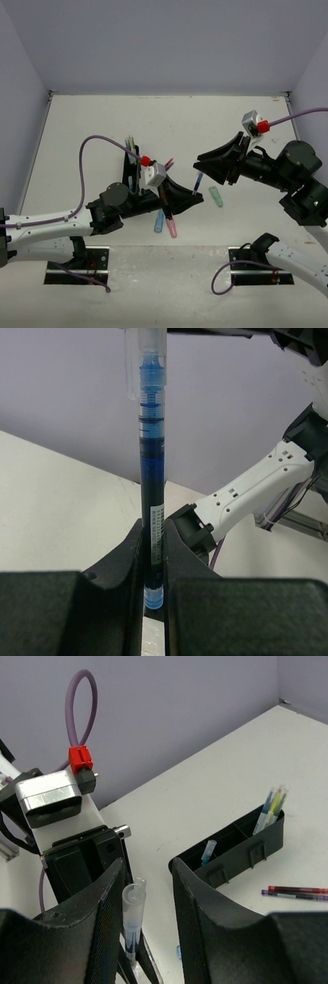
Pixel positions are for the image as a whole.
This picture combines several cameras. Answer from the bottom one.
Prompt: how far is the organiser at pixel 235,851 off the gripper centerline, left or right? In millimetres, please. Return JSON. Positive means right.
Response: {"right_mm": 154}

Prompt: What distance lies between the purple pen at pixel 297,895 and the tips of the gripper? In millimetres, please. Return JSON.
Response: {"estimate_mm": 444}

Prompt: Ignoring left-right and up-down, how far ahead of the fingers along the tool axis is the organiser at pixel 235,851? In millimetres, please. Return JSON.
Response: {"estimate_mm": 195}

